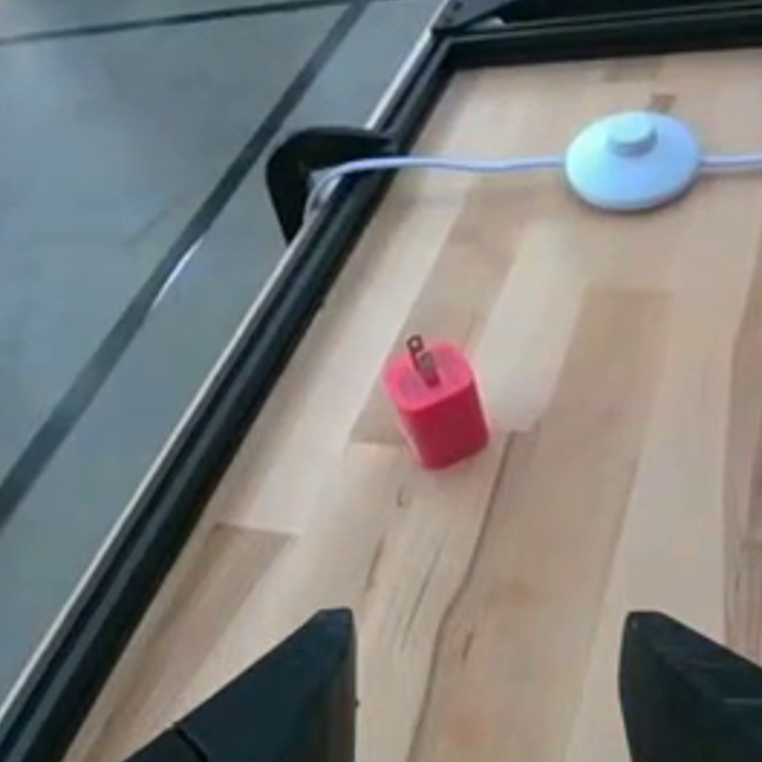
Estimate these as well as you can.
Input: Need depth of the small red plug near <437, 402> from the camera. In millimeters, please. No need to be exact. Tell me briefly.
Output: The small red plug near <437, 402> lies at roughly 379 mm from the camera.
Input: Judging by the image, how wide do you think the small red plug near <437, 402> is in millimeters? No need to be exact. Tell me briefly.
Output: The real width of the small red plug near <437, 402> is roughly 36 mm.
Input: Compute the real length of the small red plug near <437, 402>. In millimeters, please. No need to be exact. Tell me briefly.
Output: Taking its longest dimension, the small red plug near <437, 402> measures about 57 mm.
